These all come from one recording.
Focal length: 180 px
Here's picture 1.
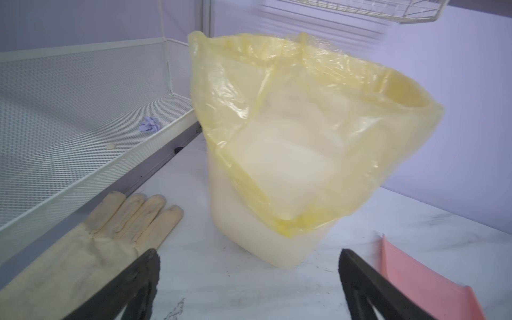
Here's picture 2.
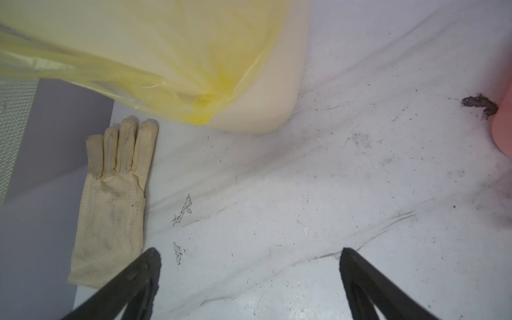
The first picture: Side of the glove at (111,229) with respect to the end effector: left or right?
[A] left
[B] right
A
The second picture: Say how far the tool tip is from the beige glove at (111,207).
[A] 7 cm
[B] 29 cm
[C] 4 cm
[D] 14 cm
B
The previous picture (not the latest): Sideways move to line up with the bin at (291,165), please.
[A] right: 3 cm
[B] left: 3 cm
A
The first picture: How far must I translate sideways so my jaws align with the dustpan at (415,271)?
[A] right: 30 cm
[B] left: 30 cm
A
